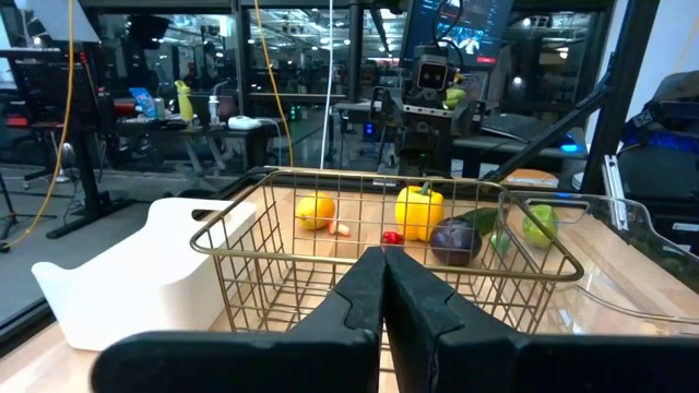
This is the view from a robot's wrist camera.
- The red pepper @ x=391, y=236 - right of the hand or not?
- Yes
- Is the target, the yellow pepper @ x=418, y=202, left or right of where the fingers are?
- Right, no doubt.
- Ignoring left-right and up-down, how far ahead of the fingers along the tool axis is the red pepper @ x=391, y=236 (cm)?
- Roughly 37.1 centimetres.
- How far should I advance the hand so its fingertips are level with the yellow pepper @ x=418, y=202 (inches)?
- Around 15.2 inches forward.
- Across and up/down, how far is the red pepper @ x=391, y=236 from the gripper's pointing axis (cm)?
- It's 4.5 centimetres right and 17.0 centimetres down.
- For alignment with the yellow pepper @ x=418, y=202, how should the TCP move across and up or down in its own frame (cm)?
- Go 8.4 centimetres right and 12.3 centimetres down.
